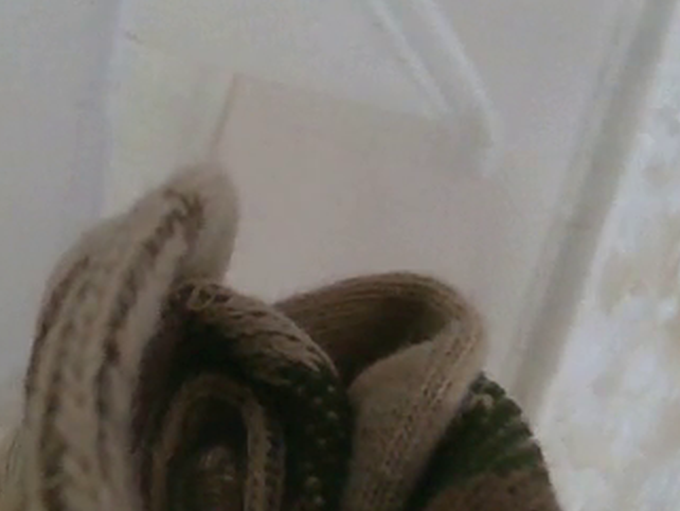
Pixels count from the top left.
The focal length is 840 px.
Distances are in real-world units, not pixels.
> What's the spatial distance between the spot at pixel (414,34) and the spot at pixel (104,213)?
Around 0.112 m.
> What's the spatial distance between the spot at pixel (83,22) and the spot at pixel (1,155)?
Around 0.036 m.
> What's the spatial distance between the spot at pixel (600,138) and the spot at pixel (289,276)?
Around 0.153 m.
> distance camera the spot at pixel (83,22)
Around 0.184 m.
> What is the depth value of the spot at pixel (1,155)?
Around 0.178 m.
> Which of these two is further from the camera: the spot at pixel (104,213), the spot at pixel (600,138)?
The spot at pixel (600,138).
